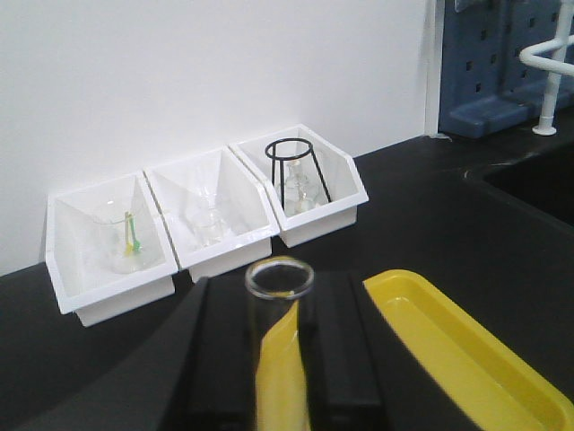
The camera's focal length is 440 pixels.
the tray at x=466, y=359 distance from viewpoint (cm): 50
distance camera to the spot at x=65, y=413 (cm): 6
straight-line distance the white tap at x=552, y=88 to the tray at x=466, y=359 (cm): 66
